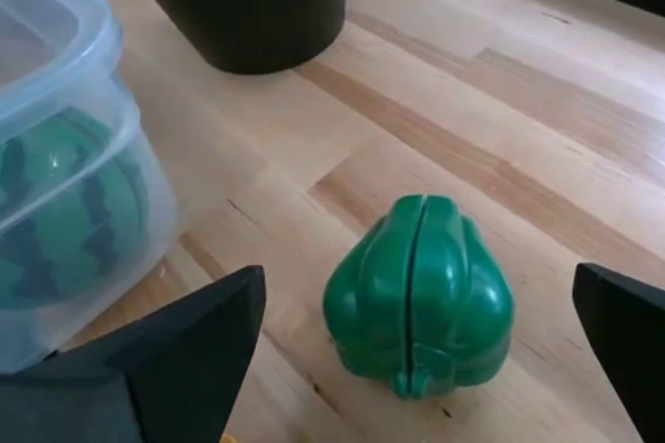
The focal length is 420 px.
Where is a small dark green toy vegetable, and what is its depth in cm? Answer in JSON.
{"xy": [418, 305], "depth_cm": 9.3}
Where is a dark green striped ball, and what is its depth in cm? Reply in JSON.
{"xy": [60, 253], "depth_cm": 10.8}
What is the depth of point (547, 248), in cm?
14.6
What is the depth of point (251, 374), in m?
0.13
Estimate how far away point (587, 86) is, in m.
0.19
